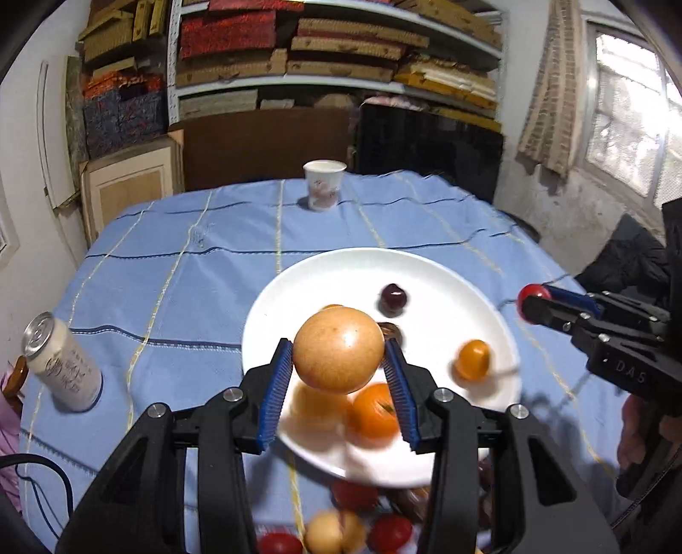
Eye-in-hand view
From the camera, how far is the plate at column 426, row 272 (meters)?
0.305
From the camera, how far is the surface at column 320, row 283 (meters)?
0.288
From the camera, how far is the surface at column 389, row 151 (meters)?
1.192
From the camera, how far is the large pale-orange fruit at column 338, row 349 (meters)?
0.106
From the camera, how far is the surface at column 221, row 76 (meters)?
0.842
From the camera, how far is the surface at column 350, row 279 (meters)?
0.302
